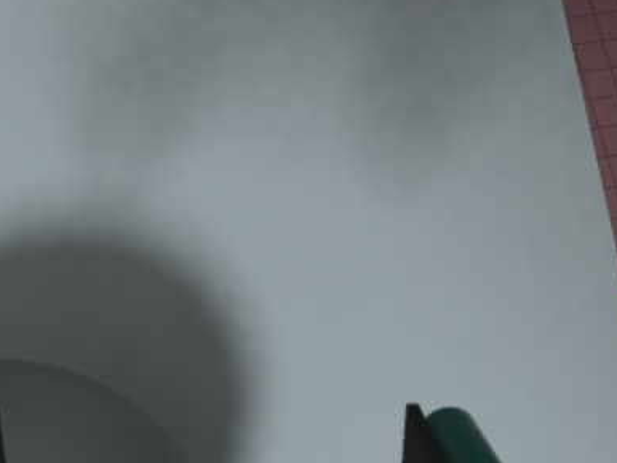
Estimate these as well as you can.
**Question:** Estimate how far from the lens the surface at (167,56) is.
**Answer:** About 8.8 inches from the camera.

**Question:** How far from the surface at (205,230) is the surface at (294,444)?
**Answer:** Approximately 2.7 inches.

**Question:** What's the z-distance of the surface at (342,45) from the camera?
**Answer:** Roughly 9.2 inches from the viewpoint.

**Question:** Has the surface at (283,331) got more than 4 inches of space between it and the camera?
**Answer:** Yes.

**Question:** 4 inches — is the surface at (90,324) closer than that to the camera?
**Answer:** No.

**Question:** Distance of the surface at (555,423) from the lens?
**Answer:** Roughly 8.1 inches from the viewpoint.

